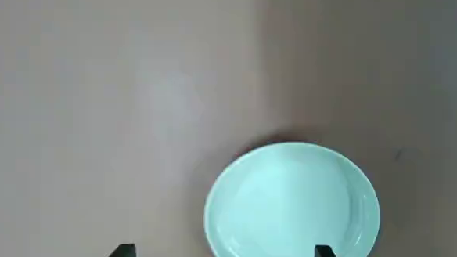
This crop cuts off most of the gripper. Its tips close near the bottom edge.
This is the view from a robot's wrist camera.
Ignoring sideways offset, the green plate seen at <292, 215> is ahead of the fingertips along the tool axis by 19.6 cm.
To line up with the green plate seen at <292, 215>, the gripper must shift right.
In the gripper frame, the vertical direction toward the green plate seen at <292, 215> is down.
